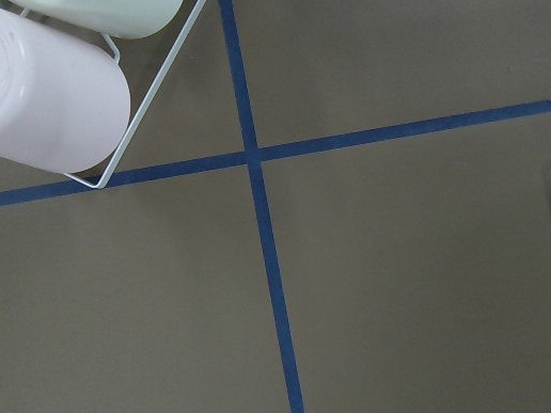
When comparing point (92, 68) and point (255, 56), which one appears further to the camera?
point (255, 56)

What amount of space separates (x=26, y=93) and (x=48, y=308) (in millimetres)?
207

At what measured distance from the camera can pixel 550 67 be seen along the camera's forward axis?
1.236 ft

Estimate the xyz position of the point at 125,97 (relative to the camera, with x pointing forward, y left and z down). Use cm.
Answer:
(27.0, 8.1, -5.9)

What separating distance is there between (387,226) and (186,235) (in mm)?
149

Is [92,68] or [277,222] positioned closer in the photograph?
[92,68]

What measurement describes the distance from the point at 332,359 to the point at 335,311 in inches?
1.39

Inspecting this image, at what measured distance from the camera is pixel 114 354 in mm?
361

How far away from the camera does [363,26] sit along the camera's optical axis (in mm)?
369

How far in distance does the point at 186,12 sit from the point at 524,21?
0.257 m

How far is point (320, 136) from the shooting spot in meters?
0.368

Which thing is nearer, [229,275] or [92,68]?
[92,68]

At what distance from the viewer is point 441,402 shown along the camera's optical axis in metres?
0.373

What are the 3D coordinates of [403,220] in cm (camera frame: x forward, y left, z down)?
(37.1, -9.6, 1.0)

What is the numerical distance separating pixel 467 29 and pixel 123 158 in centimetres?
27.5

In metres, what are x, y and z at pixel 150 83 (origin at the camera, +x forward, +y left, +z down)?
(0.360, 0.091, -0.089)

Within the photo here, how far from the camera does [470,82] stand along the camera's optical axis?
0.374 m

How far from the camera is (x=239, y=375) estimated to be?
365mm

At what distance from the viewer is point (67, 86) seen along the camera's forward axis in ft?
0.724

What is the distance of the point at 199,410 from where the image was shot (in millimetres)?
364

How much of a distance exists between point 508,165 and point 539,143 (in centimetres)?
3.0
